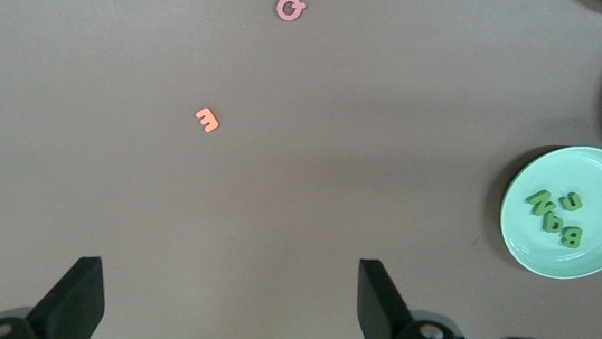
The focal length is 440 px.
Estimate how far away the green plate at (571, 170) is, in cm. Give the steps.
True size ≈ 18.8 cm
Edges: (556, 150), (556, 278)
Size in pixels = 278 - 150 = 128 px
Depth = focal length * true size / size in pixels = 440 * 18.8 / 128 = 64.6 cm
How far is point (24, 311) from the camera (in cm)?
66.9
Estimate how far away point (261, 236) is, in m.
0.654
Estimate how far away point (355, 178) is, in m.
0.634
